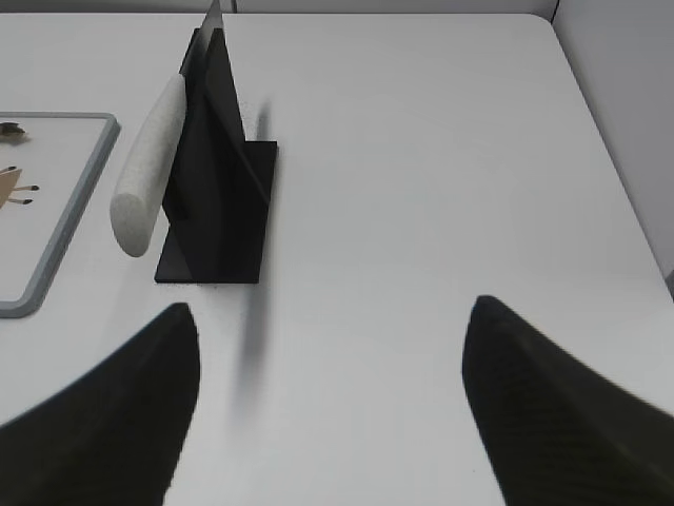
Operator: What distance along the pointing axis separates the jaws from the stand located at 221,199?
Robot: 27.6 cm
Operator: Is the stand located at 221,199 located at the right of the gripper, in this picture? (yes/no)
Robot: no
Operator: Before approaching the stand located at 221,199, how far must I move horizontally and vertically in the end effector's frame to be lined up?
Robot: left: 8.1 cm / down: 6.8 cm
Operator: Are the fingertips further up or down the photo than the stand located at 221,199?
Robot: down
